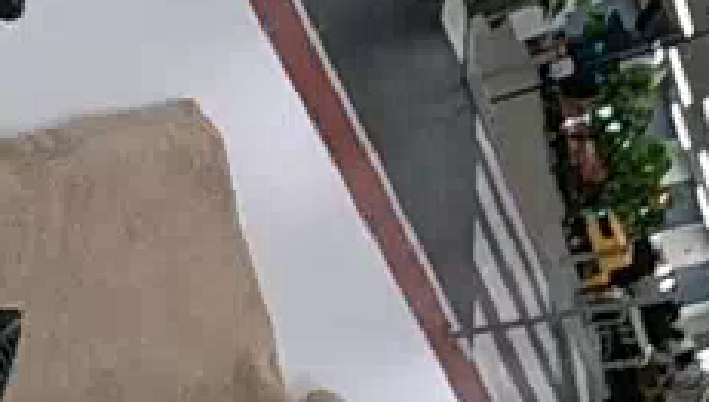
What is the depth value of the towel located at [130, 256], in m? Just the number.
0.360
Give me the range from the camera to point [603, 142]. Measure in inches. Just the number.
382.3
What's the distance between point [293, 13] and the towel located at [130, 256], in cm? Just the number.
279.5
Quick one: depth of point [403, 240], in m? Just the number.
3.526
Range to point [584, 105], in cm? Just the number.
1023.6
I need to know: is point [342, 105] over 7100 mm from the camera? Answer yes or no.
no
